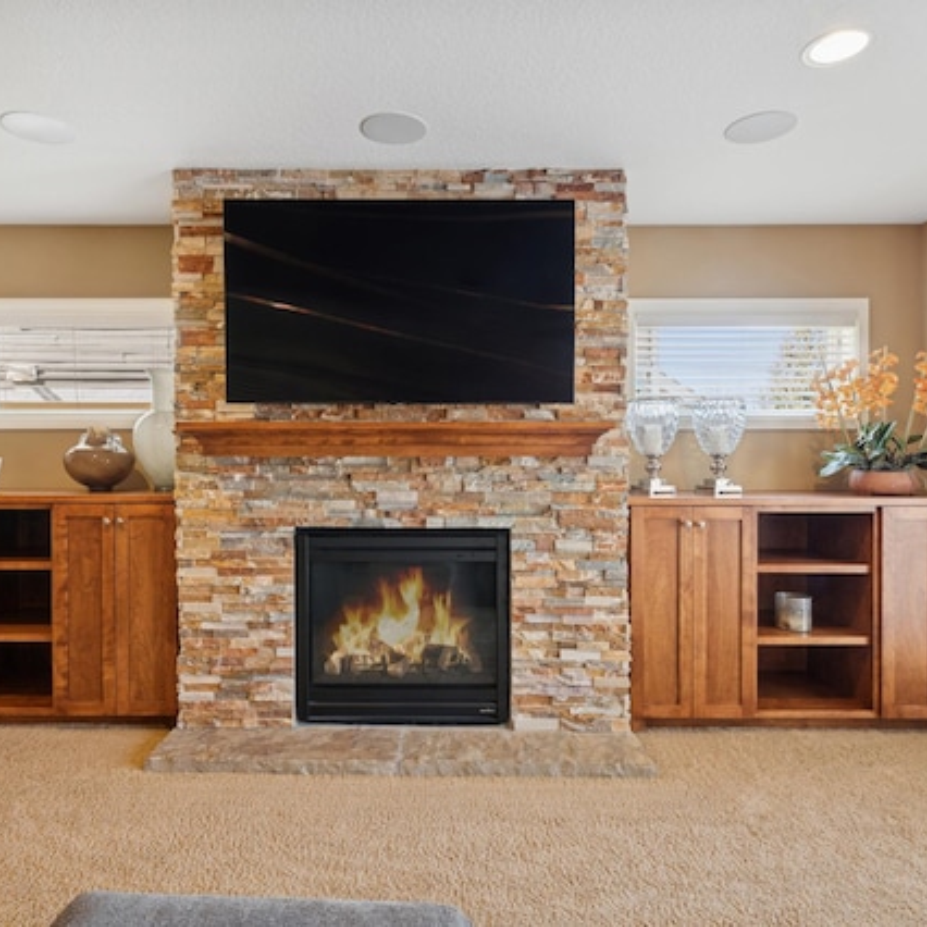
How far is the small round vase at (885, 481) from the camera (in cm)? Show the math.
Edges: (848, 483), (923, 483)
Actual size ≈ 34.8 cm
Size in the image = 923 - 848 = 75 px
Focal length ≈ 690 px
Distance = focal length · actual size / size in the image = 690 · 34.8 / 75 = 320.2 cm
